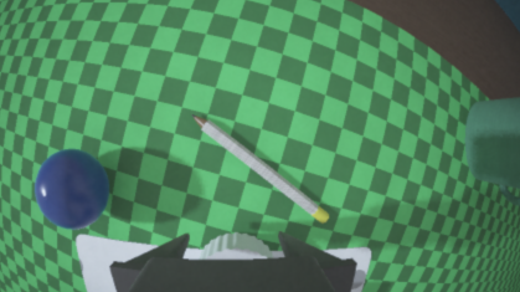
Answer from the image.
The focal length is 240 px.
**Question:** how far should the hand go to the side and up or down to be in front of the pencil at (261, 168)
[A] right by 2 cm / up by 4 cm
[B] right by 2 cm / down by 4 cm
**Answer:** A

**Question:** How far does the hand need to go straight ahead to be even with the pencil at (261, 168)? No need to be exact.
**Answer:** 2 cm

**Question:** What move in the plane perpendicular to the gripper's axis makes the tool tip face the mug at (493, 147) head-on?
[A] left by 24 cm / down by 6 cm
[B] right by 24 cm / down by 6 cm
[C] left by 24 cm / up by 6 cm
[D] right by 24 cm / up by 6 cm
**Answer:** D

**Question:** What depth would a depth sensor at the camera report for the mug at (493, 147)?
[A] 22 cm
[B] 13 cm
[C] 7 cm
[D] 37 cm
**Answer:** B

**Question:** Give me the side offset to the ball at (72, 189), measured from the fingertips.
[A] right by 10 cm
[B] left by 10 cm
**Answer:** B

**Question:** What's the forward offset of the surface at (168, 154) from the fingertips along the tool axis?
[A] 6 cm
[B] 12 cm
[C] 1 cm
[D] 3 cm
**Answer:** D

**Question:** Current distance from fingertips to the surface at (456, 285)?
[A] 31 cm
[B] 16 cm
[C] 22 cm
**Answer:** A

